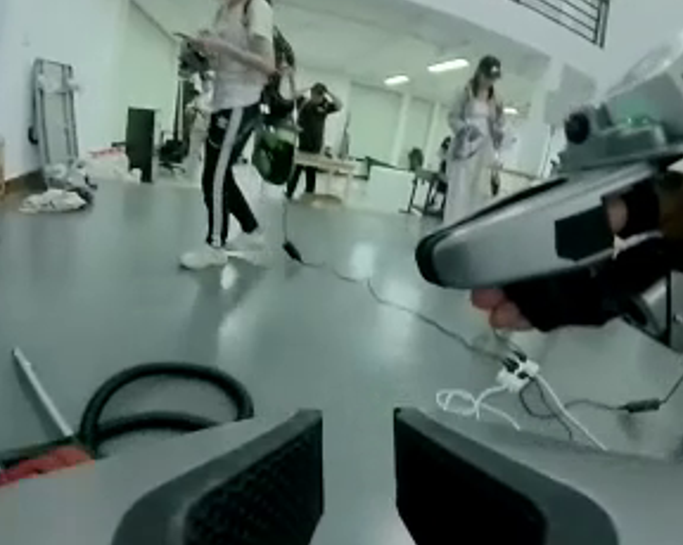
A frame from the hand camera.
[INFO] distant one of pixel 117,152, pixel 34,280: pixel 117,152
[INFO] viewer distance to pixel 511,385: 1.22 m
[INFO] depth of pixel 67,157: 2.83 m
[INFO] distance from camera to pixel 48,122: 2.46 m
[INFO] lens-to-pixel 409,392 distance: 1.14 m
